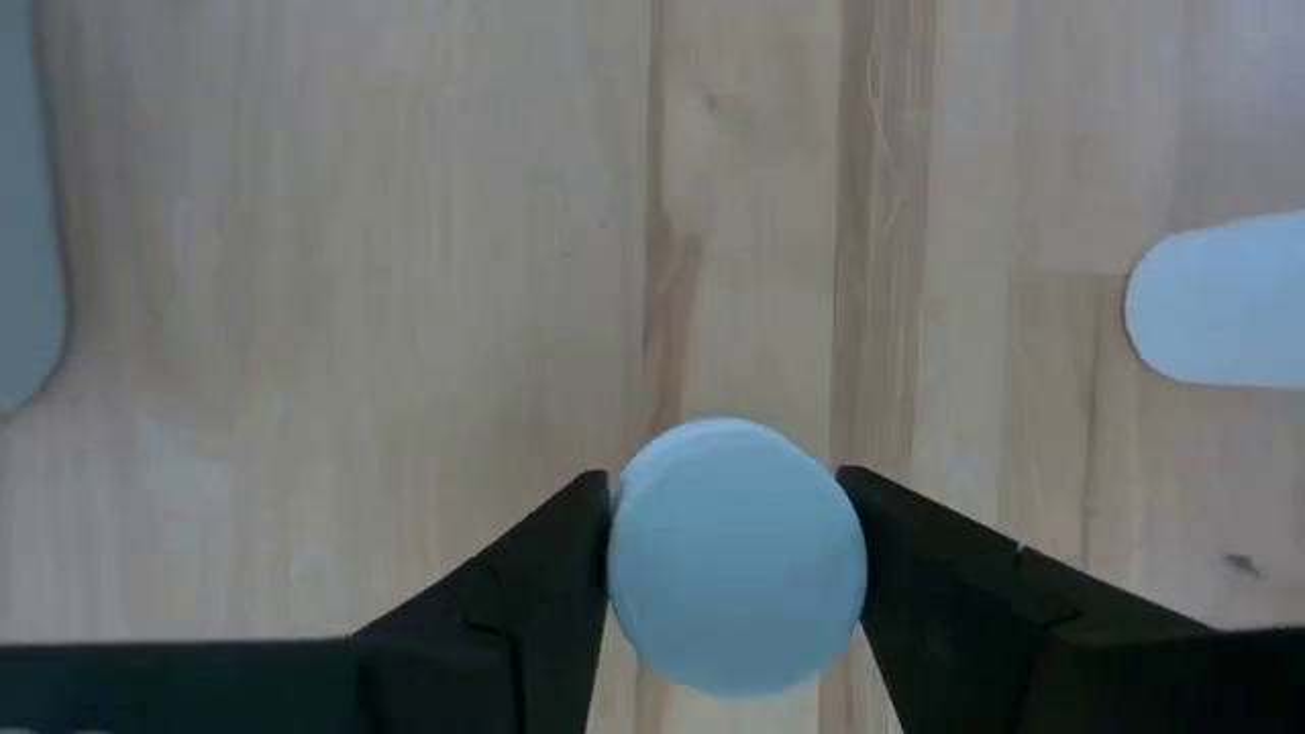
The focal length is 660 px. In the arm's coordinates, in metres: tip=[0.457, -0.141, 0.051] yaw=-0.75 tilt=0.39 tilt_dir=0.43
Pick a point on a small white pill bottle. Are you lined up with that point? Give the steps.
Small white pill bottle: at (737, 555)
Where the gripper would land: (718, 488)
Offset right in the image ≈ -0.003 m
Offset up in the image ≈ -0.004 m
Image right, in the arm's axes = (cos(yaw), sin(yaw)) = (cos(-0.75), sin(-0.75)) = (0.732, -0.682)
Image up, in the arm's axes = (-sin(yaw), cos(yaw)) = (0.682, 0.732)
Move = offset right × image right + offset up × image up = -0.003 × (0.732, -0.682) + (-0.004) × (0.682, 0.732) = (-0.005, -0.001) m
New position = tip + move = (0.457, -0.141) + (-0.005, -0.001) = (0.452, -0.142) m
Length of the move = √((-0.005)² + (-0.001)²) = 0.005 m
Lined up (within 0.02 m)? 0.005 < 0.02, so yes
